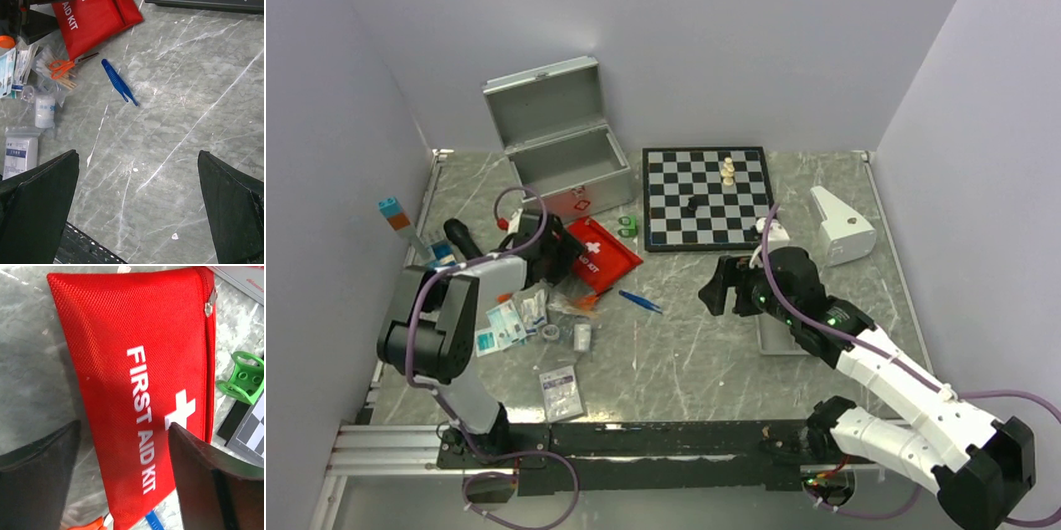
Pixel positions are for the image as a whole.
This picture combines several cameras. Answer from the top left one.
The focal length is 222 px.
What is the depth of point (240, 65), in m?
0.285
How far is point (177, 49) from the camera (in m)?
0.322
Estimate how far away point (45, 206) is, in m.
0.100
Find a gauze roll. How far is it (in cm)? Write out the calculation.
Pixel: (44, 111)
Edges: (45, 93), (45, 128)
Size in the image = 128 − 93 = 35 px
Real size ≈ 6.1 cm
Depth = focal length × real size ÷ size in the image = 222 × 6.1 ÷ 35 = 38.7 cm
